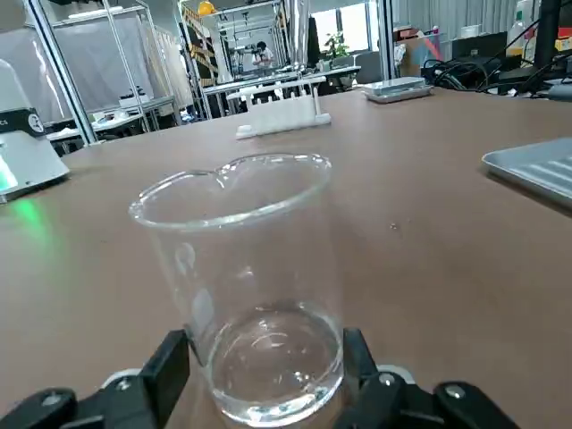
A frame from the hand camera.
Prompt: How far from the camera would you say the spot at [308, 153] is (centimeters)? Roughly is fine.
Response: 56

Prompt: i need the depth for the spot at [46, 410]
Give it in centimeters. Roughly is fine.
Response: 9

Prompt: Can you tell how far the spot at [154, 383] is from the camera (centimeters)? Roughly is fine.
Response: 11

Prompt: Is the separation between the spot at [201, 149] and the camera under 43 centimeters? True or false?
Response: False.

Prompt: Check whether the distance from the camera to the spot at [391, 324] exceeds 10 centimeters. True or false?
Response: True.

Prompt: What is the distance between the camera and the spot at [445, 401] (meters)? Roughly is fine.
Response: 0.09

